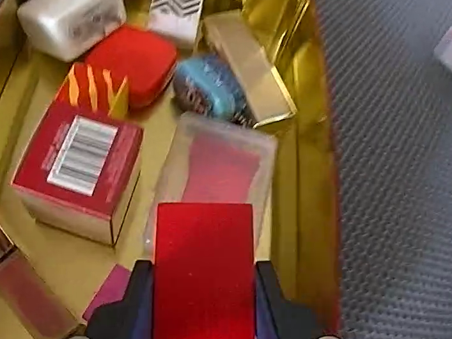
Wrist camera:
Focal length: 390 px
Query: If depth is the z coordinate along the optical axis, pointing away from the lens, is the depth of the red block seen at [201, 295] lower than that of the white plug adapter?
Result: yes
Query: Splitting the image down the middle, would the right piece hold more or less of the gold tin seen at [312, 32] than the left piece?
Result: more
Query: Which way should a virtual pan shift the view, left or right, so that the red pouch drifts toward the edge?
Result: right
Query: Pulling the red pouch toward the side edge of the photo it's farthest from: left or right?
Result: right
